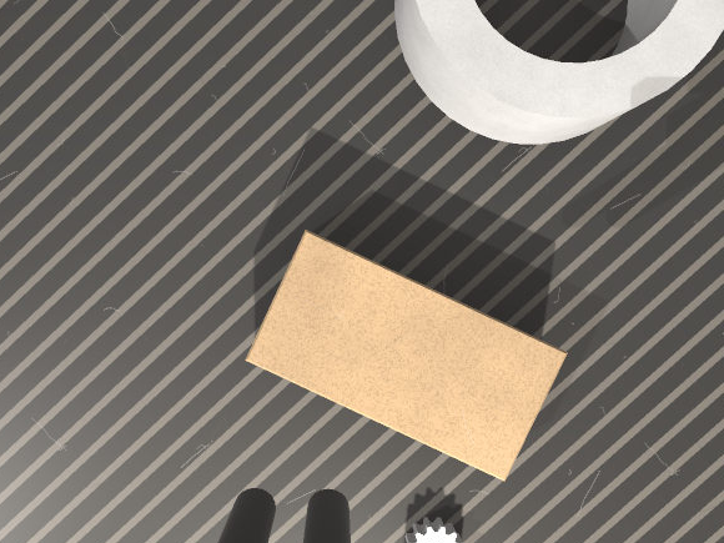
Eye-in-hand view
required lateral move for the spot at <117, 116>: Left
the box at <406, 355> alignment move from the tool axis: Right: 3.5 centimetres and up: 1.9 centimetres
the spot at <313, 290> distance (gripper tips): 10.8 centimetres
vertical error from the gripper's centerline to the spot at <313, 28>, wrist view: Up: 14.8 centimetres
